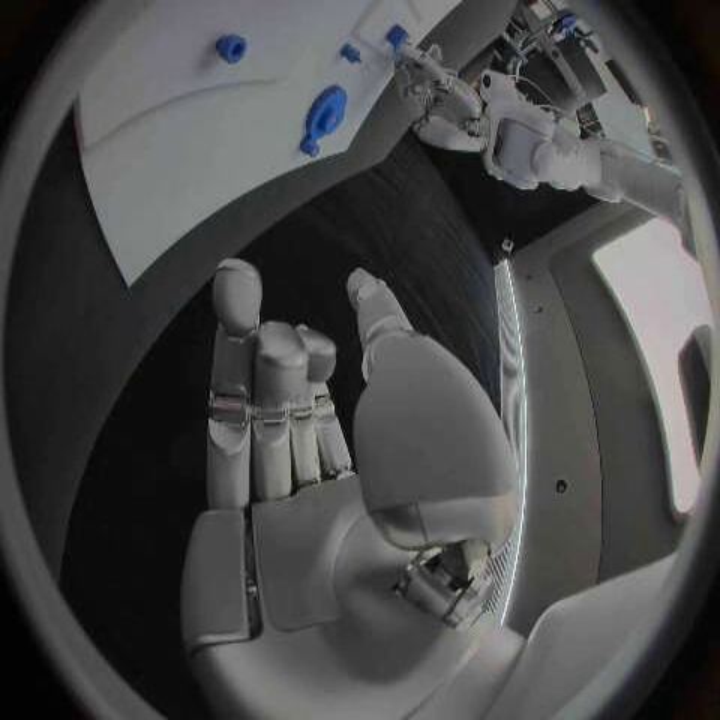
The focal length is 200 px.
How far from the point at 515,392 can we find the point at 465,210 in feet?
6.63

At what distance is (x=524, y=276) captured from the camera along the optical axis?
6.173 ft

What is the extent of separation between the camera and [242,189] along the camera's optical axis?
172 mm

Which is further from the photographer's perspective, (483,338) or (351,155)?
(483,338)

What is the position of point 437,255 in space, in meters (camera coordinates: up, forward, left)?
(0.614, 1.352, -0.616)

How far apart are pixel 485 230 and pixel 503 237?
0.28 meters

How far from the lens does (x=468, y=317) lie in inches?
57.63

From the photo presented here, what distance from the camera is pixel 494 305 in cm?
201.5

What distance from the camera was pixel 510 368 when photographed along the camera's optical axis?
1586mm

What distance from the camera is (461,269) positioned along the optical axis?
1579 millimetres

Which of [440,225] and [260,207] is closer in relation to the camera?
[260,207]

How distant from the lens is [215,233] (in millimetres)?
194

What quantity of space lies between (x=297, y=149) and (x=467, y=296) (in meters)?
1.70

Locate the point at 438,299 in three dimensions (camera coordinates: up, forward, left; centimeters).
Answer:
(31.1, 122.4, -54.9)

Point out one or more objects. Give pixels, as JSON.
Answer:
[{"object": "board", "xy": [197, 152]}, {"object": "blue wheel", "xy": [324, 113]}]

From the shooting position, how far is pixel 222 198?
15.5 centimetres

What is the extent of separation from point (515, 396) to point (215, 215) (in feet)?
6.65
